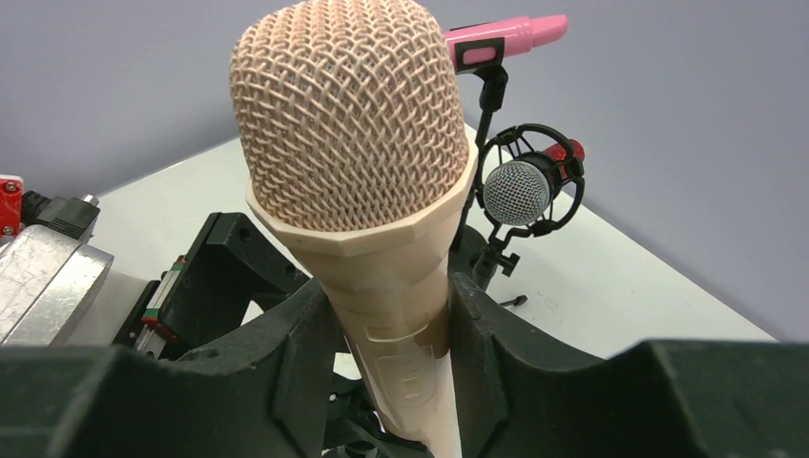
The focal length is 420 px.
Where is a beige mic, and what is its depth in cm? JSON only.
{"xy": [358, 147], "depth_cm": 7.2}
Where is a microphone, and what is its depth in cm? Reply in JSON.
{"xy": [481, 43], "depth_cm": 36.7}
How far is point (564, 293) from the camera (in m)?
0.604
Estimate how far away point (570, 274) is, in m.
0.626
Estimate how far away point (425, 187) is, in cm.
7.8
